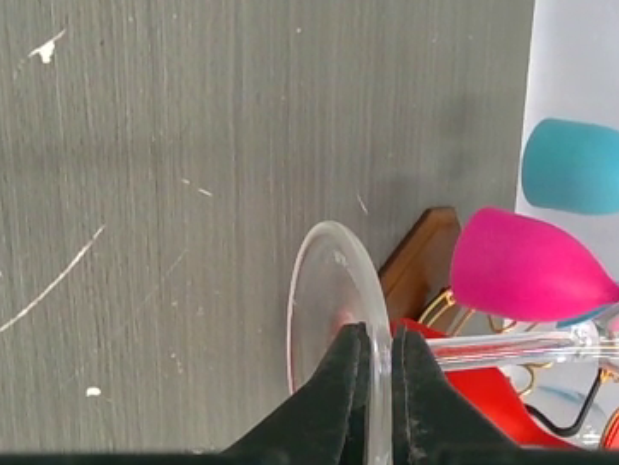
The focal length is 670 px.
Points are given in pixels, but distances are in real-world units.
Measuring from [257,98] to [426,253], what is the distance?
0.265 metres

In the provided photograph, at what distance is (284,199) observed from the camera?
1.654 ft

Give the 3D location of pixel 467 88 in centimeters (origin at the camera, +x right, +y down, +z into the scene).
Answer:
(16.5, -15.0, 68.8)

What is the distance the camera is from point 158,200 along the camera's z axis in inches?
16.46

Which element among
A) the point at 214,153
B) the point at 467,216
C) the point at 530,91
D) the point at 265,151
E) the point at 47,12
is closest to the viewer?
the point at 47,12

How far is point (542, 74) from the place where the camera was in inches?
31.79

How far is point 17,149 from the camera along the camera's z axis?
1.150ft

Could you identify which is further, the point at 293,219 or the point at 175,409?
the point at 293,219

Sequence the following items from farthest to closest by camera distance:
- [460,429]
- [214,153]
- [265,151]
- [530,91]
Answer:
1. [530,91]
2. [265,151]
3. [214,153]
4. [460,429]

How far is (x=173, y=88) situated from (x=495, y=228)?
9.59 inches

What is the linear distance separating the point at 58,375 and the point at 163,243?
0.315 ft

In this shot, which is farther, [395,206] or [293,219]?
[395,206]

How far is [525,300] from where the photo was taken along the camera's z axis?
0.467 metres

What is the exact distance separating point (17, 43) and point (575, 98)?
642mm

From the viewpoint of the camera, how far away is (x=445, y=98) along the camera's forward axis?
2.156ft

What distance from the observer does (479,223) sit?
496 millimetres

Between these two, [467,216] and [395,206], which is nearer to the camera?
[395,206]

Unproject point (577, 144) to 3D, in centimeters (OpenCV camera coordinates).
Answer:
(21.9, -7.2, 53.0)

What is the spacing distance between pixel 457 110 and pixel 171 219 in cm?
36.4

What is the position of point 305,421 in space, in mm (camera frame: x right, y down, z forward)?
(0, 25, 90)

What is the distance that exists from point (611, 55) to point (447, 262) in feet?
1.054

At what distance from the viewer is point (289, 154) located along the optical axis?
0.499 m

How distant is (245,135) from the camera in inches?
18.26
